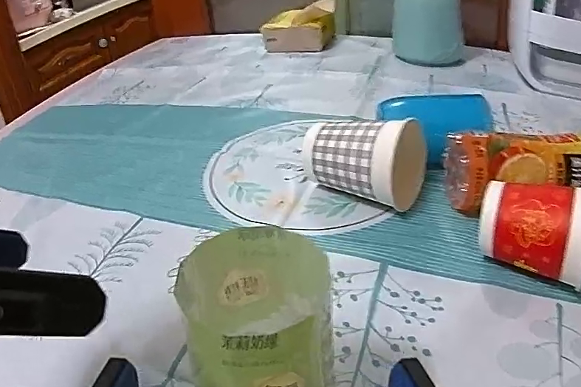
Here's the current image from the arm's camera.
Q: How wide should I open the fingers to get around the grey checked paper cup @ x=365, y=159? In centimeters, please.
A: 6.0cm
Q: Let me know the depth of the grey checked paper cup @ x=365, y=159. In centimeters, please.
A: 32.2cm
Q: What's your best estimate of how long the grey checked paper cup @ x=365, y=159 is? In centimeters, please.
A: 9.8cm
